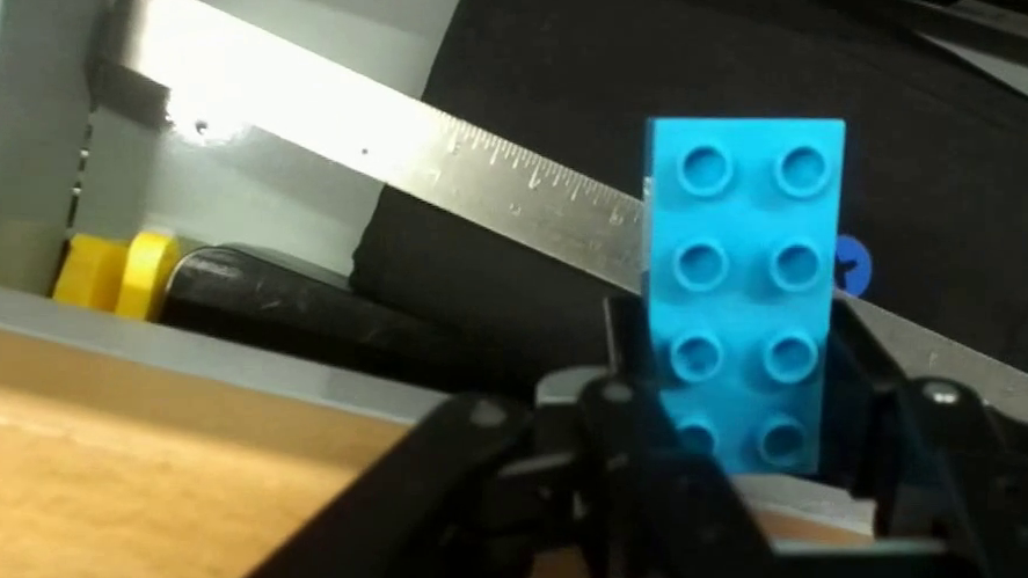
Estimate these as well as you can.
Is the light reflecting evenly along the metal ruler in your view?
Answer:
No, there is a strong glare near its upper-left end.
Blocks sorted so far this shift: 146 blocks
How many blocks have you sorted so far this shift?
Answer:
You have sorted 146 blocks so far this shift.
Report the longest visible dimension of the blue building block seen at <746, 280>. Report lengths in cm.
Answer:
6.4 centimeters
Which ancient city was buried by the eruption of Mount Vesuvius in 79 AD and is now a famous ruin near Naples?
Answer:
The city was Pompeii.
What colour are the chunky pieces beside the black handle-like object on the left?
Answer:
Bright yellow
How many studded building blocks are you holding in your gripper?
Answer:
You are holding one building block.
